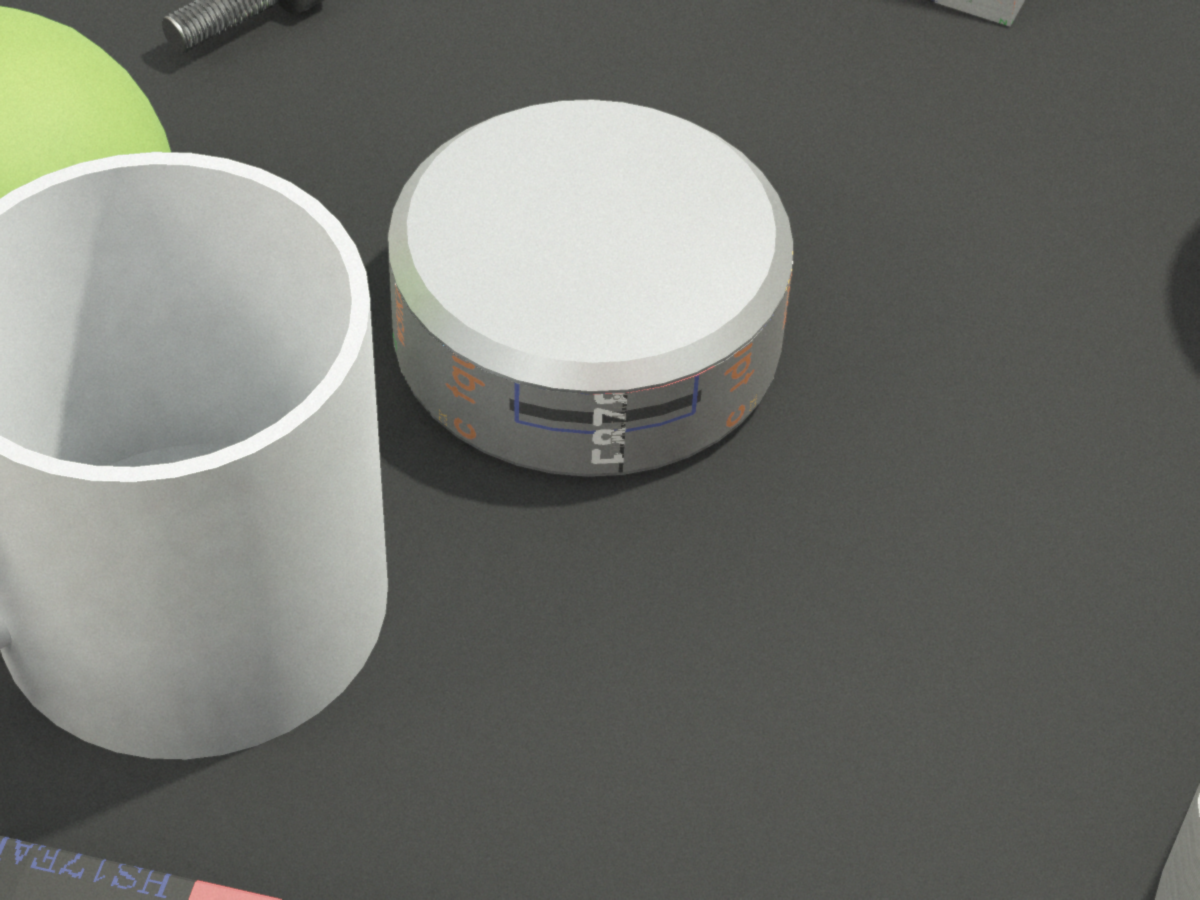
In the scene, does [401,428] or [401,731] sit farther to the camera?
[401,428]

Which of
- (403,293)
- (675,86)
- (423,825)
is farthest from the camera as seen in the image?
(675,86)

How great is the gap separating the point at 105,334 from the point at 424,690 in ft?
0.31

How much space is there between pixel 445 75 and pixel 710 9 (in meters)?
0.07

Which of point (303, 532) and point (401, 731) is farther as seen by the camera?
point (401, 731)

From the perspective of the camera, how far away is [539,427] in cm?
48.6

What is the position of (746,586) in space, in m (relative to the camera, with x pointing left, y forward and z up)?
(-0.030, 0.484, -0.028)

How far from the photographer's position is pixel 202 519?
1.314 ft

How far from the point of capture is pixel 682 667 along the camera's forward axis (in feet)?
1.54

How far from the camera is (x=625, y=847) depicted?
1.459ft

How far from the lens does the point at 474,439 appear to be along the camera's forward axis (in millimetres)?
498

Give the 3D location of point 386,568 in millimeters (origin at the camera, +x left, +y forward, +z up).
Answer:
(43, 476, -24)

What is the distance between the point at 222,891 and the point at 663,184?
0.19 meters

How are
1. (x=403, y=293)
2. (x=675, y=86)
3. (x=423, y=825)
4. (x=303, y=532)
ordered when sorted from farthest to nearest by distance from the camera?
(x=675, y=86) > (x=403, y=293) > (x=423, y=825) > (x=303, y=532)

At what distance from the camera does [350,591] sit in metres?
0.45

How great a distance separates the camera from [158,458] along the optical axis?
19.50 inches

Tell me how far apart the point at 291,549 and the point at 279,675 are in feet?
0.11

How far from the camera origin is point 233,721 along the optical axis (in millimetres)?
448

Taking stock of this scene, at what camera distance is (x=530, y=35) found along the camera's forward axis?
590 millimetres

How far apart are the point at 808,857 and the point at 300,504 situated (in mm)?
117

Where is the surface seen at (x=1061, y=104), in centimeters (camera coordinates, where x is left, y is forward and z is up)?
(-11.2, 58.0, 8.4)

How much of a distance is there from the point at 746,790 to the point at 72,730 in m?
0.13

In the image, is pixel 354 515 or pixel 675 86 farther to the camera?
pixel 675 86
